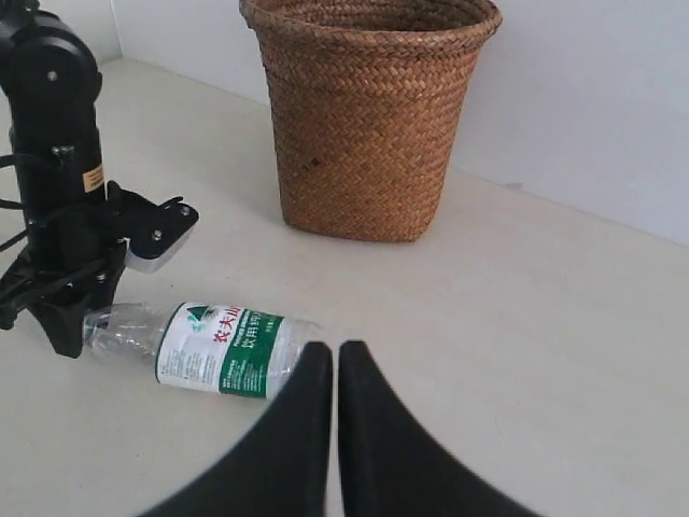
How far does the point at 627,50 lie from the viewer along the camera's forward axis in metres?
0.557

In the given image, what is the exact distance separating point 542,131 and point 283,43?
0.349m

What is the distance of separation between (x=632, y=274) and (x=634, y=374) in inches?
5.87

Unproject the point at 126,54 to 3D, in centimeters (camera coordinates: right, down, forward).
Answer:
(-43.6, -36.3, 107.9)

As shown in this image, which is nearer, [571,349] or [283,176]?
[571,349]

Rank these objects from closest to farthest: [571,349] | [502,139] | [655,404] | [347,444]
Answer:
[347,444], [655,404], [571,349], [502,139]

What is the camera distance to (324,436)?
0.255 feet

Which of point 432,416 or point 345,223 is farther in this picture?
point 345,223

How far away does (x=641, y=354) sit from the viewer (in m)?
0.486

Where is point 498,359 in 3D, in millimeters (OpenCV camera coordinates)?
(139, 111, 476)

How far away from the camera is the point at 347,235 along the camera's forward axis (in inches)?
23.80

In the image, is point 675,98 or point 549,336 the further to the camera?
point 675,98

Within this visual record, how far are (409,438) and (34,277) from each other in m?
0.370

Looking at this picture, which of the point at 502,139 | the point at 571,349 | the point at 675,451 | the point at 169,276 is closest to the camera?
the point at 675,451

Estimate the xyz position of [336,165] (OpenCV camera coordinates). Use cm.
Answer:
(-0.7, -7.1, 54.3)

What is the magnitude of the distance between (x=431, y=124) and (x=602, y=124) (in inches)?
8.97

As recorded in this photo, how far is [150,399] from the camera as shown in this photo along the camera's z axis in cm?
43.0

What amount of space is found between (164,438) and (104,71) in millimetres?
841

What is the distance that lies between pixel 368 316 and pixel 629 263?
0.307 m

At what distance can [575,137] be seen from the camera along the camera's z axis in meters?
0.635

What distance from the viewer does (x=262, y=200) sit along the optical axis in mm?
675

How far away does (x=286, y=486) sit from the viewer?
0.064 metres

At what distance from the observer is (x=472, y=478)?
68 mm
